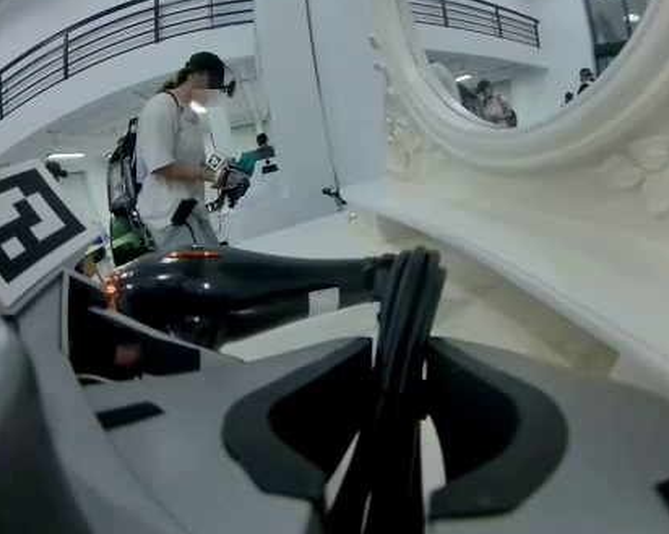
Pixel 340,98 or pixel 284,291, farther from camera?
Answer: pixel 340,98
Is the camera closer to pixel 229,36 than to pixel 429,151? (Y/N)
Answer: N
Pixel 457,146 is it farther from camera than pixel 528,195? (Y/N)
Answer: Y
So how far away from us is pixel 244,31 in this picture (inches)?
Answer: 88.3 in
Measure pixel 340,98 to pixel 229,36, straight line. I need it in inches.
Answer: 115.5 in
